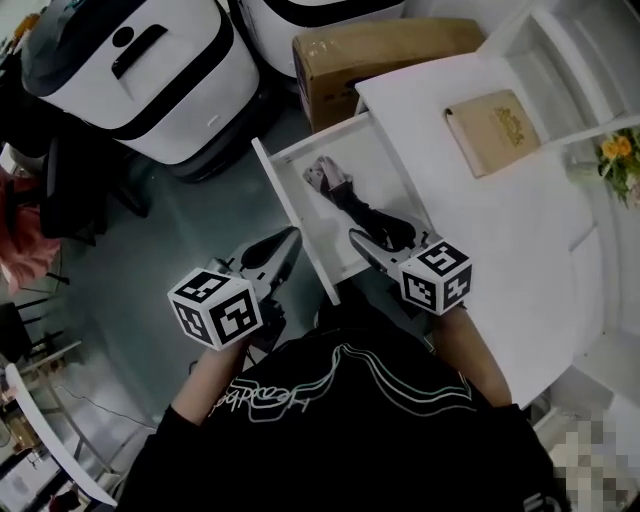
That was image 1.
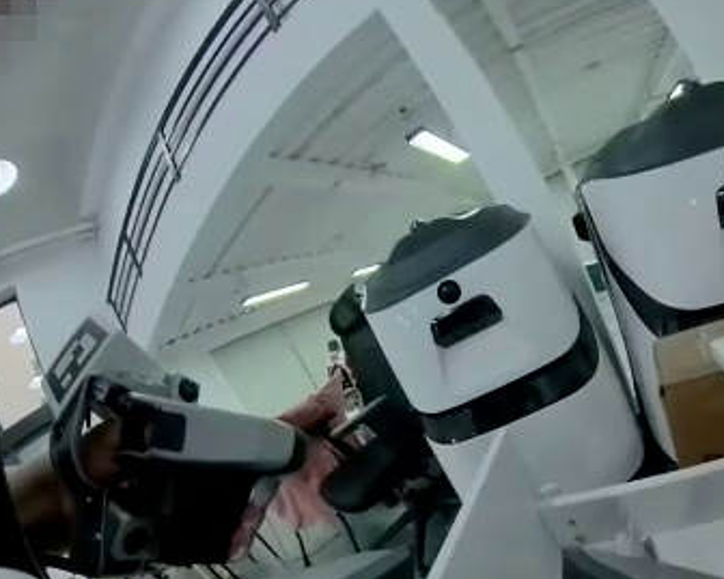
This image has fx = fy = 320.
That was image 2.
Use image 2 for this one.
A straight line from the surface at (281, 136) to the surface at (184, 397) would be 255cm long.
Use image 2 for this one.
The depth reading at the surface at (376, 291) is 86cm.
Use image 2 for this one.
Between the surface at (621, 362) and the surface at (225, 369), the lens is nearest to the surface at (621, 362).
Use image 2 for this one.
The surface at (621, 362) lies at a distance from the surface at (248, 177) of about 271cm.
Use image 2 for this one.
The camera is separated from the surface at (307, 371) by 620cm.
